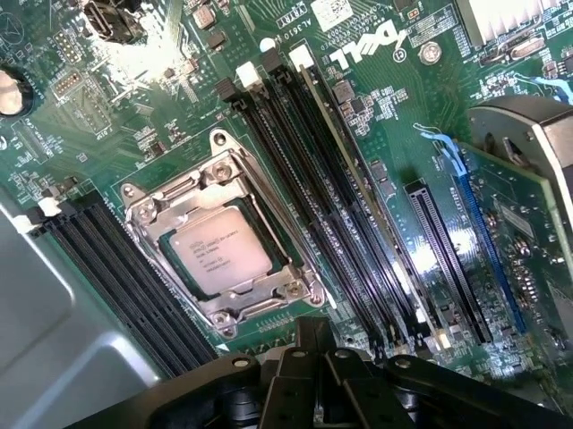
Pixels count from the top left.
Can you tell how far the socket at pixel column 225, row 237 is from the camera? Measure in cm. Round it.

17 cm

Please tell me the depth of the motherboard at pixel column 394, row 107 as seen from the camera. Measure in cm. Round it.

15 cm

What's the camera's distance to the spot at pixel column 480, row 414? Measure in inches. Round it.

3 in

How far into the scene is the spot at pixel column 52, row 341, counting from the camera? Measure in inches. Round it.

7 in

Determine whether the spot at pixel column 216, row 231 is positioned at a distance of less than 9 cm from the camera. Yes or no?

no

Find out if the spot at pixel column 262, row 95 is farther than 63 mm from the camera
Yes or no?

yes

